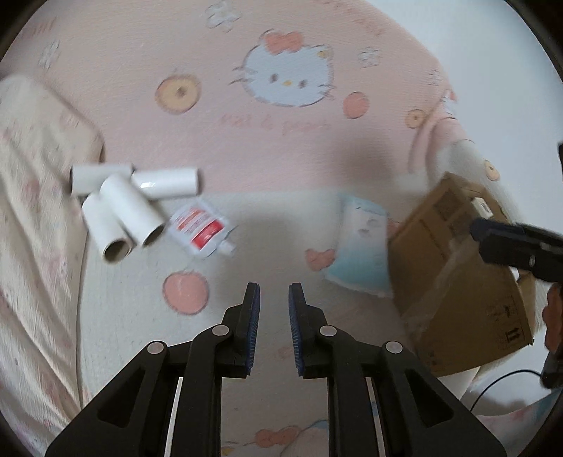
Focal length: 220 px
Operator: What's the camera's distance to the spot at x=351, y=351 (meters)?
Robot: 0.068 m.
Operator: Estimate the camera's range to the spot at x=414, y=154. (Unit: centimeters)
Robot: 46.2 cm.
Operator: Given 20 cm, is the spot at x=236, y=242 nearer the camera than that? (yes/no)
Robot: No.
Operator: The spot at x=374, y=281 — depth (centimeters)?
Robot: 27.7 cm.
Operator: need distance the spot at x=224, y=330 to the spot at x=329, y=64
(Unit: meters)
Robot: 0.429 m.
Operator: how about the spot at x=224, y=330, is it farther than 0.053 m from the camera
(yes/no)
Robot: Yes.
